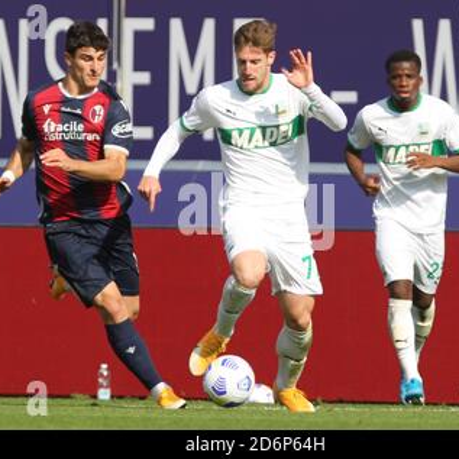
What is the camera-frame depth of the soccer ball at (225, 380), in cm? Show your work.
Opposite edges: (229, 354), (228, 407)
True size parallel to the image plane ≈ 29.1 cm
Apparent size = √((229 − 228)² + (407 − 354)²) = 53 px
Focal length ≈ 2220 px
Depth = focal length × true size ÷ apparent size = 2220 × 29.1 ÷ 53 = 1218.9 cm
